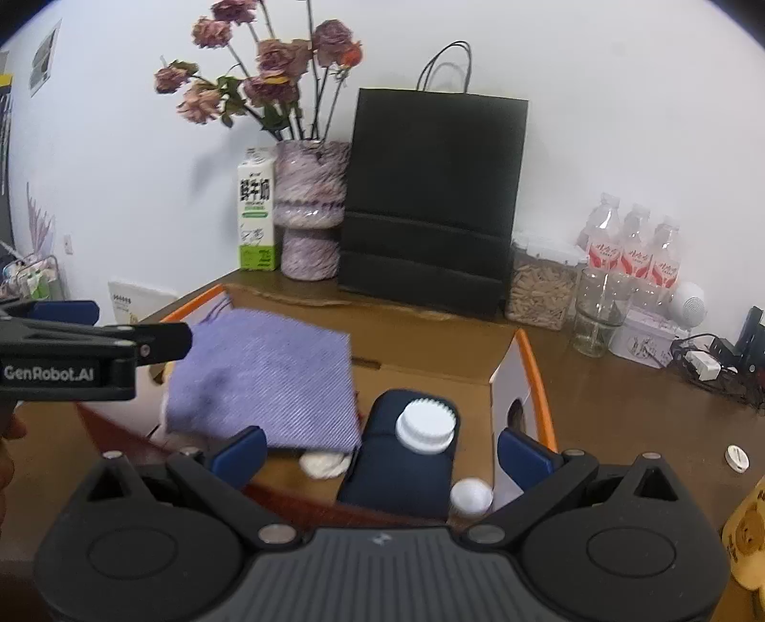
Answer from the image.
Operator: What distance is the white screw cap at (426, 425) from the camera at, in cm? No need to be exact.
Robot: 24 centimetres
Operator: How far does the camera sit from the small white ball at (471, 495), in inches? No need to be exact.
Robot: 9 inches
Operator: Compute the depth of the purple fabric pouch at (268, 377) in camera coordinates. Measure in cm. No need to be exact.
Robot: 23 centimetres
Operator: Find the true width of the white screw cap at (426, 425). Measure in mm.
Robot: 39 millimetres
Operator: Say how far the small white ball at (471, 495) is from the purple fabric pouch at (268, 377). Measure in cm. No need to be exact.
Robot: 16 centimetres
